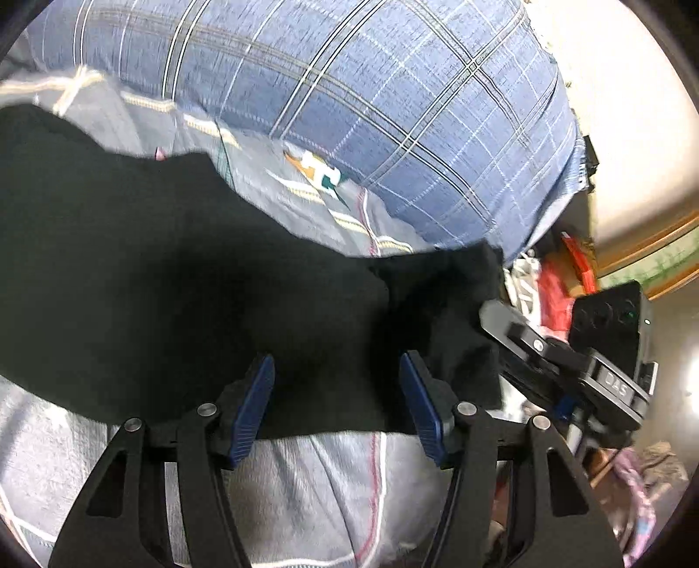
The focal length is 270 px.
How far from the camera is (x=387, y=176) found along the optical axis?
365 millimetres

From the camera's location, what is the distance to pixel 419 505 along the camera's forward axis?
223 millimetres

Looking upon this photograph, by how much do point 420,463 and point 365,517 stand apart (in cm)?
9.7

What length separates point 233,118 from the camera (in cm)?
25.4

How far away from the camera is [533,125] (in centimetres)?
31.7

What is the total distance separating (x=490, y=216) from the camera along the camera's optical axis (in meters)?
0.466

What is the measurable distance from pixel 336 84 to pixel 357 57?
0.143ft

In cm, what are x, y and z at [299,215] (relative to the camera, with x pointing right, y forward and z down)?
(-3.8, 25.3, -6.9)

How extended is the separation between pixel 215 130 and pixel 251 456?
301 mm

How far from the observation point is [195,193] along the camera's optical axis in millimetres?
153

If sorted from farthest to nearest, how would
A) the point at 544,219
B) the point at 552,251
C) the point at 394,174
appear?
the point at 552,251
the point at 544,219
the point at 394,174

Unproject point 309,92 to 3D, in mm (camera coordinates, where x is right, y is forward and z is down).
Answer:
(-32, 245, -219)

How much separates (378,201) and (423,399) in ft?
1.144

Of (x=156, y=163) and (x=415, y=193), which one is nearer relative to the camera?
(x=156, y=163)

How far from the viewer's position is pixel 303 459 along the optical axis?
0.165m

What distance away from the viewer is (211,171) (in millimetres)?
167

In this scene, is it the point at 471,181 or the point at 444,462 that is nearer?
the point at 444,462

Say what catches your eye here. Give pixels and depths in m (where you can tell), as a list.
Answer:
- black pants (175, 284)
- blue plaid pillow (371, 88): 0.252 m
